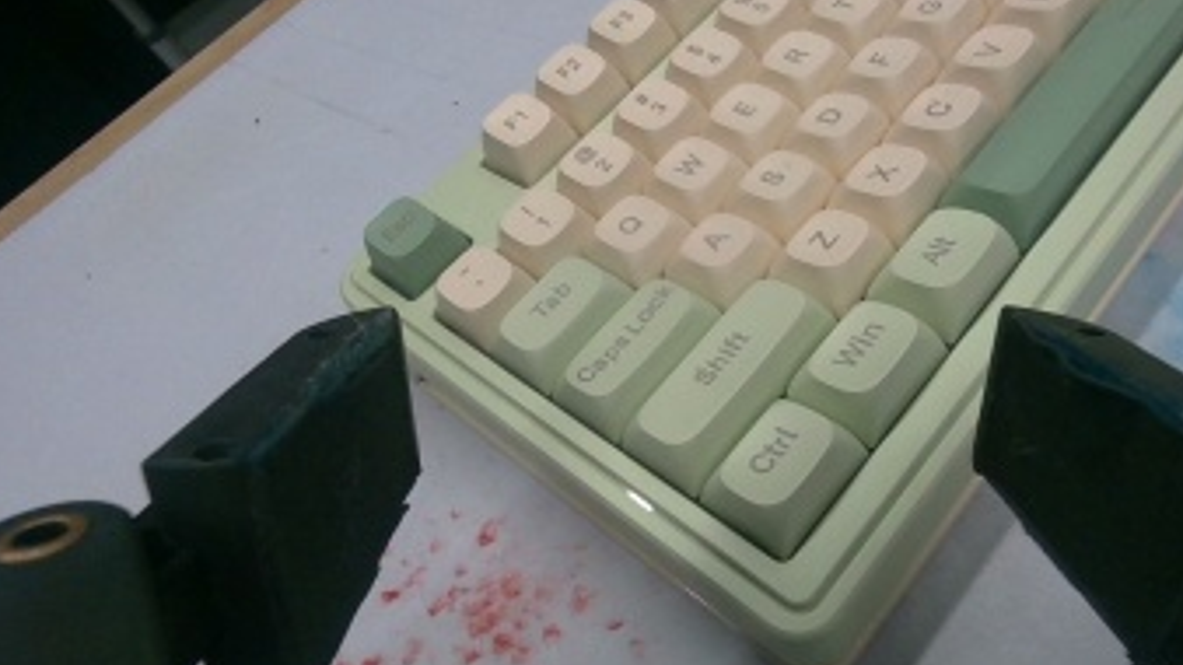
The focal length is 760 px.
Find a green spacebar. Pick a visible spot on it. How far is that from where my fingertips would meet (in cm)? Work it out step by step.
Where the fingertips would meet: at (692, 370), depth ≈ 10.8 cm
Green spacebar: at (1016, 183), depth ≈ 13.3 cm
Forward = object depth - fingertip depth = 13.3 - 10.8 = 2.5 cm
Right of the fingertips ≈ 5.8 cm
Down from the fingertips ≈ -3.4 cm
Distance = √(forward² + right² + down²) = √(2.5² + 5.8² + (-3.4)²) = 7.2 cm
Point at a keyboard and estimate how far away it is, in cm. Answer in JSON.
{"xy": [799, 169], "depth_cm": 15.0}
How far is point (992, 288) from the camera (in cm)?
13.1
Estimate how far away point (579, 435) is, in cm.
13.8
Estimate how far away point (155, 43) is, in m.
1.34
